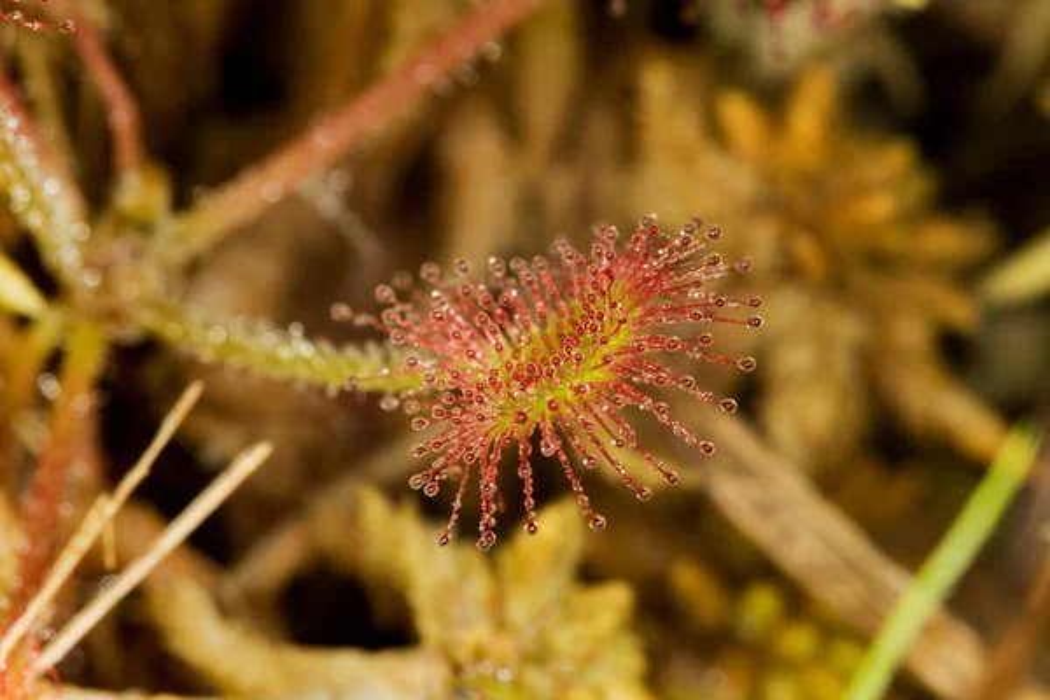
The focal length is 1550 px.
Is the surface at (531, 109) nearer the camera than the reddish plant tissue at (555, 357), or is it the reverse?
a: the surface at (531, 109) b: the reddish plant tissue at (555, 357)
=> b
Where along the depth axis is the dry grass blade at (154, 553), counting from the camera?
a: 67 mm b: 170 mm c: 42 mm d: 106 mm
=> a
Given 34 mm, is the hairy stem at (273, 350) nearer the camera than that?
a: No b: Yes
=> a
